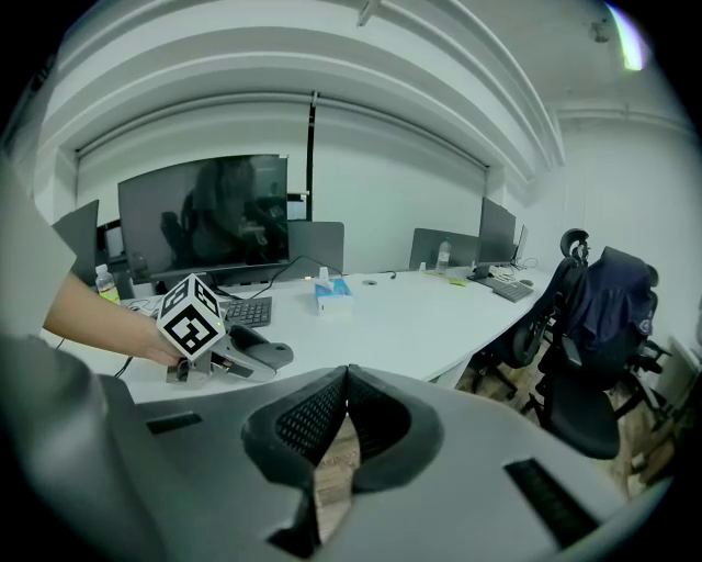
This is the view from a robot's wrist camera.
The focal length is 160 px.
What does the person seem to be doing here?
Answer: They seem to be handling a gripper device with a marker cube on it at the desk, though the exact task isn't clear.
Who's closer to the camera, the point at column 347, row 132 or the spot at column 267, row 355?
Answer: spot at column 267, row 355
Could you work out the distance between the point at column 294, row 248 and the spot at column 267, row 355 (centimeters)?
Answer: 47.3
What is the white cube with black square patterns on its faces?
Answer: A fiducial marker cube
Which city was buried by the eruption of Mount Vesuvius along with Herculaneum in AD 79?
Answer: Pompeii
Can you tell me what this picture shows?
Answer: A fisheye view of an office with white desks, monitors and black chairs, where a person's arm reaches in beside a patterned cube and a gripper's jaws fill the foreground.
